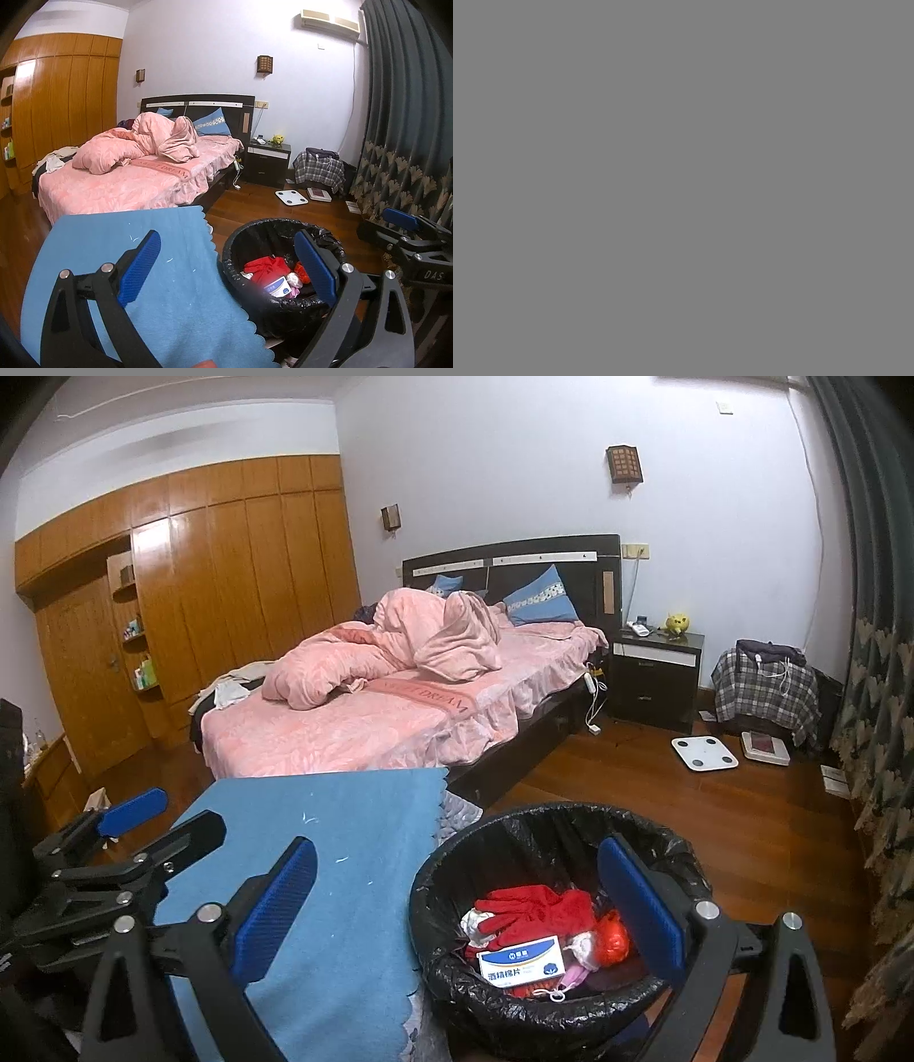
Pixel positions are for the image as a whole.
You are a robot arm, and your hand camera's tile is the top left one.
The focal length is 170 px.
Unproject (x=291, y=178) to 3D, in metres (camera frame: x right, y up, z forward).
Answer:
(0.820, 0.096, 2.145)

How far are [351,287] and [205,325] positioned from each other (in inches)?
12.00

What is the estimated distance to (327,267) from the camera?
7.2 cm

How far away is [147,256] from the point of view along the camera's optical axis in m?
0.092

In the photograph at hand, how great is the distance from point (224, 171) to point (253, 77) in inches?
52.99

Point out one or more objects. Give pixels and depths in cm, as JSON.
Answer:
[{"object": "blue-clothed bench", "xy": [170, 244], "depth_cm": 44.0}]

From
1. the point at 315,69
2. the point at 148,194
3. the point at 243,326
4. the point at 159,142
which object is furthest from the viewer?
the point at 315,69

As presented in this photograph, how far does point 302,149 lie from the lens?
6.753 ft

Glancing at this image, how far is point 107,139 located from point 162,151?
445 mm

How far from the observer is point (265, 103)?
201.6 cm

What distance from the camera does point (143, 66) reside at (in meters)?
2.317

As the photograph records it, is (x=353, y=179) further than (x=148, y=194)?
Yes

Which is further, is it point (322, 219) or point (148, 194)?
point (322, 219)

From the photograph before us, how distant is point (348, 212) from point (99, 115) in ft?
14.053

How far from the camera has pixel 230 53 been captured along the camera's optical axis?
1868 millimetres

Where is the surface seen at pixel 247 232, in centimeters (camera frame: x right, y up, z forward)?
(5.9, -13.8, 50.6)

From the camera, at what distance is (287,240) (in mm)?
546

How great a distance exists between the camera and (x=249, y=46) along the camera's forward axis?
1751 millimetres
